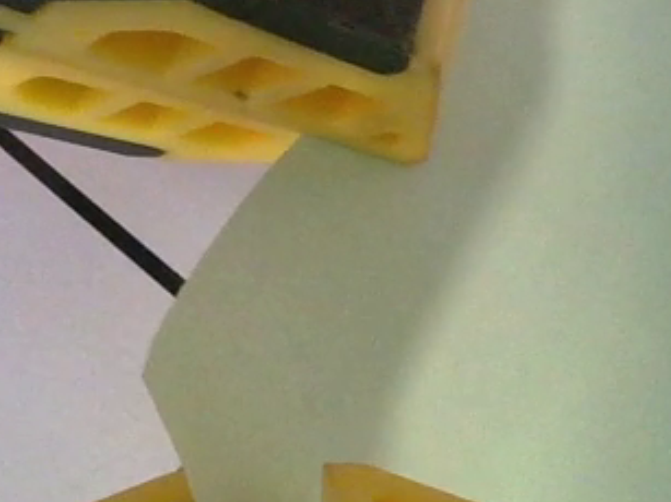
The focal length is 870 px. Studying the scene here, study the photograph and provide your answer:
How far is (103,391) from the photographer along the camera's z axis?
0.146m

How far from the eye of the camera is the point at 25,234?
15.8cm

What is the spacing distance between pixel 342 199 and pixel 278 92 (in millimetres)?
26

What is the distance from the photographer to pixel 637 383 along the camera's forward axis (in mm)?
166

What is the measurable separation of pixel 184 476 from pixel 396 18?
1.96 inches

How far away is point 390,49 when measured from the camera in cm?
8.3

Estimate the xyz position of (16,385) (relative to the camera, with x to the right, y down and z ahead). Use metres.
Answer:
(-0.054, 0.023, 0.144)

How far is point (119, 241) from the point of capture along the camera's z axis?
0.527 ft

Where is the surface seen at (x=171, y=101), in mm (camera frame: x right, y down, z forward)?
(-18, -17, 94)

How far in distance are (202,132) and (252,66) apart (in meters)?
0.023

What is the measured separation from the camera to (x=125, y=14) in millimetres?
73

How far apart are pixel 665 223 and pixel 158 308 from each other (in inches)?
4.09

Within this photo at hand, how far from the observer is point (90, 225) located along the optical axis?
16.1 centimetres

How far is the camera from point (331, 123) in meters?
0.102

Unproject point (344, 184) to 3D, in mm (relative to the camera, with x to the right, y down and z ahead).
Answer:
(1, -9, 117)

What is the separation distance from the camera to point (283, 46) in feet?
0.262

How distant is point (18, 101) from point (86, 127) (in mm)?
12
